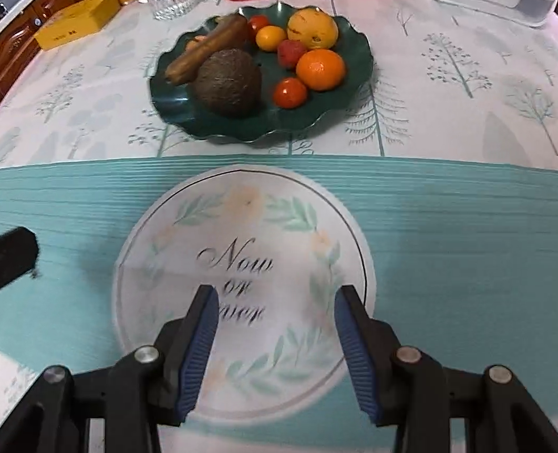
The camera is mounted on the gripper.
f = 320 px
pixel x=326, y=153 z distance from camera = 27 cm
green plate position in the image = x=170, y=106
